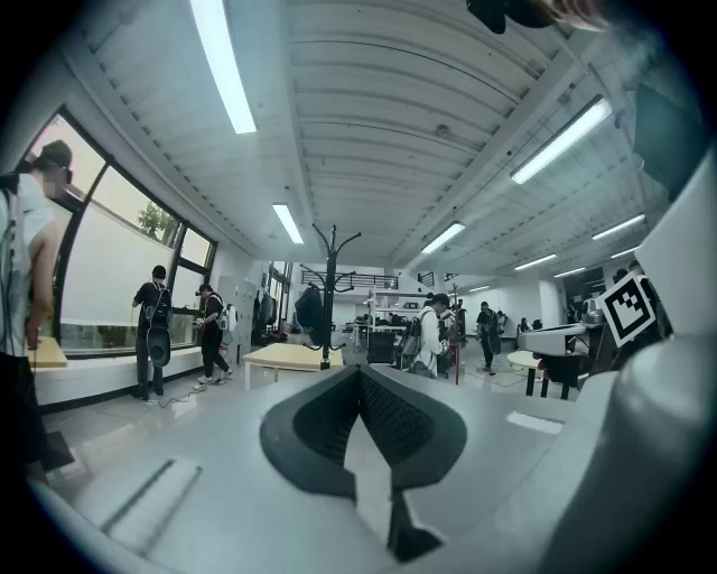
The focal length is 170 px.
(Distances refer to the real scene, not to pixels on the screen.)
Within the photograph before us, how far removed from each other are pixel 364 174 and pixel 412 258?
2.57 metres

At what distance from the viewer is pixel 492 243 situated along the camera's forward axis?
3.21 m

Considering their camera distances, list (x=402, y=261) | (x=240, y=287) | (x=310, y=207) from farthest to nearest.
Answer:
(x=402, y=261)
(x=240, y=287)
(x=310, y=207)

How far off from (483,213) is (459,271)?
2258mm

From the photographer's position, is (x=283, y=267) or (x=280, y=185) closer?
(x=280, y=185)

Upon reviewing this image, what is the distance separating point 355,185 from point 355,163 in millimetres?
374

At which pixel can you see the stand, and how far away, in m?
[329, 296], 0.905 m

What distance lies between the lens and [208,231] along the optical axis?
2.58 metres

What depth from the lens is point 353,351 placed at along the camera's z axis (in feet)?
15.32

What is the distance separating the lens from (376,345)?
10.236ft

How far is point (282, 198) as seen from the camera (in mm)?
2268

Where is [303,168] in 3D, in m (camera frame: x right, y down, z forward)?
(-0.608, -1.296, 1.601)

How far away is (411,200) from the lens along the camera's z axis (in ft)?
7.43

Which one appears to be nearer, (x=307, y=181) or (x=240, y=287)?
(x=307, y=181)

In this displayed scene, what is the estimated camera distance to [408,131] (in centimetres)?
123.3

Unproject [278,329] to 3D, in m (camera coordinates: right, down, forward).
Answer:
(-2.676, 1.454, 5.282)

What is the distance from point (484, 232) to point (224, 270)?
5.44m

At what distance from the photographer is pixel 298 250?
4267 millimetres
